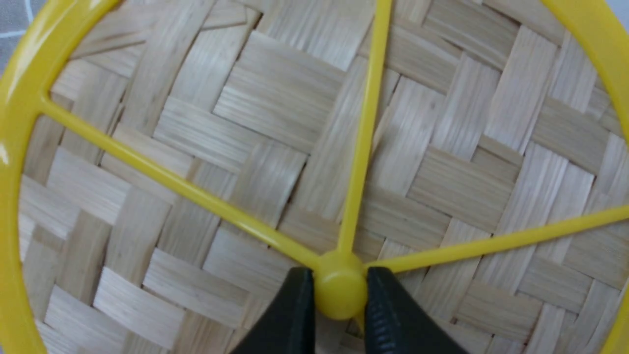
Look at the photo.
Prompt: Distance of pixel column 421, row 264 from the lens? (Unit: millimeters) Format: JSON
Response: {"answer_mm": 119}

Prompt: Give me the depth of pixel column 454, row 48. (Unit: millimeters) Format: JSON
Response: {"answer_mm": 120}

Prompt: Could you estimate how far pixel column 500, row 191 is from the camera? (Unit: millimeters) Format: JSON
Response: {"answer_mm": 122}

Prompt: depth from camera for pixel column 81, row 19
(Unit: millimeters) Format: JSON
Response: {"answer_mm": 122}

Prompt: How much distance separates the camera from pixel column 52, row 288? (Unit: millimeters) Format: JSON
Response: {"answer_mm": 128}

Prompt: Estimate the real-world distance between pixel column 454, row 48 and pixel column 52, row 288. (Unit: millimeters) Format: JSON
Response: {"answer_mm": 131}

